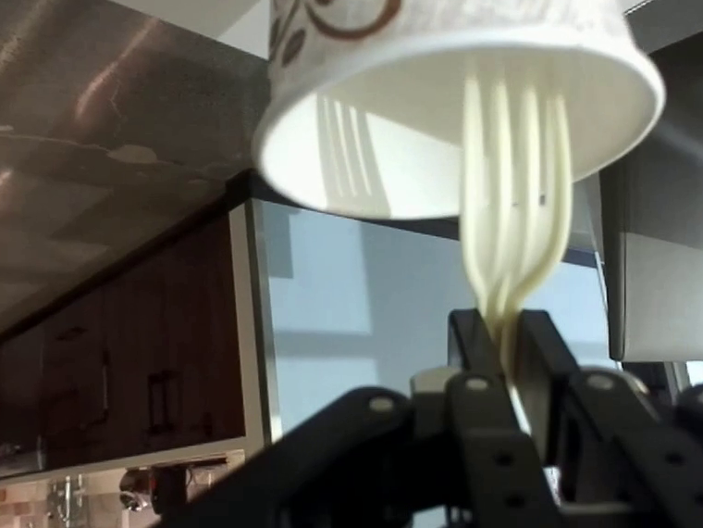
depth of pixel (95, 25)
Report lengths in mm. approximately 1435 mm
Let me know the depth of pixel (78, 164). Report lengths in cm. approximately 197.7 cm
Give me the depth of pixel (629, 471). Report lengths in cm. approximately 9.4 cm
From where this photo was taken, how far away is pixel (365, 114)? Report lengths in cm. approximately 18.2 cm
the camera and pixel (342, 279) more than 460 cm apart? no
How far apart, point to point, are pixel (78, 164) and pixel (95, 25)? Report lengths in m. approximately 0.633 m
